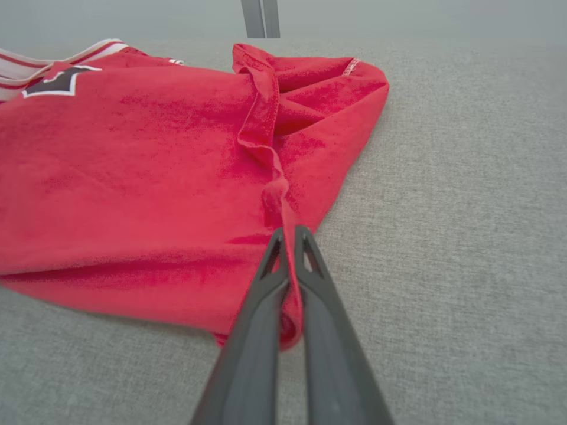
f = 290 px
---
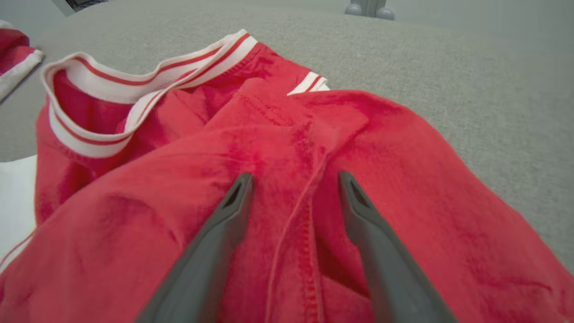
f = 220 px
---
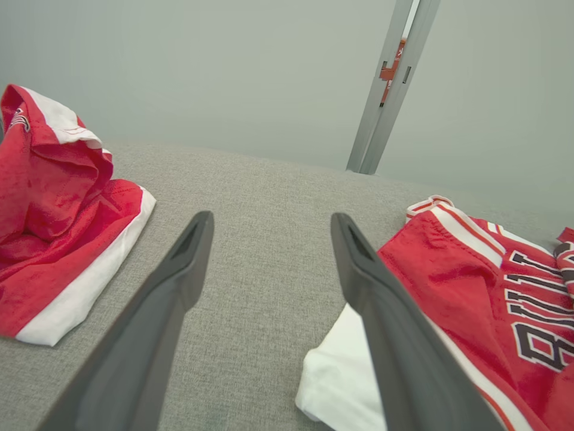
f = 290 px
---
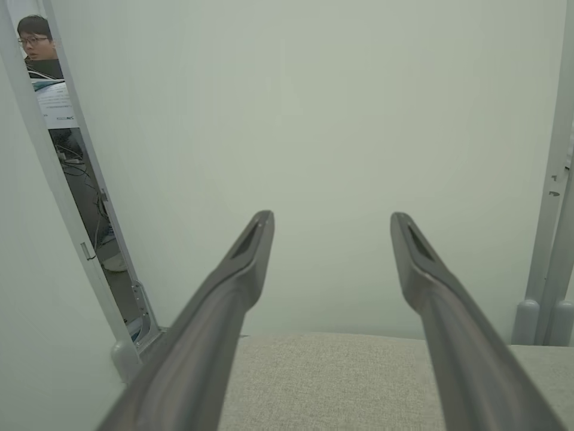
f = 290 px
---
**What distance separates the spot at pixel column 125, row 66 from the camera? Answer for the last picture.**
24.5 in.

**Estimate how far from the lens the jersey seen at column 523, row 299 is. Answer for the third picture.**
9.4 in.

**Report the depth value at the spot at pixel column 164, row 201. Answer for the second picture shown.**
3.6 in.

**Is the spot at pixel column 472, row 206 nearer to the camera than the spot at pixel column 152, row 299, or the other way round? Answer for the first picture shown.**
The spot at pixel column 152, row 299.

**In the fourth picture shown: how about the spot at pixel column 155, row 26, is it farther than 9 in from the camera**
Yes.

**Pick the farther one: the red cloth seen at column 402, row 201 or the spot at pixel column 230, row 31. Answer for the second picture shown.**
The spot at pixel column 230, row 31.

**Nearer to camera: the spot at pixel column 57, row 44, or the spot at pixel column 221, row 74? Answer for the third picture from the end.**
The spot at pixel column 221, row 74.

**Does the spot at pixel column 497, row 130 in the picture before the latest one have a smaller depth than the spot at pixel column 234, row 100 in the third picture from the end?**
No.

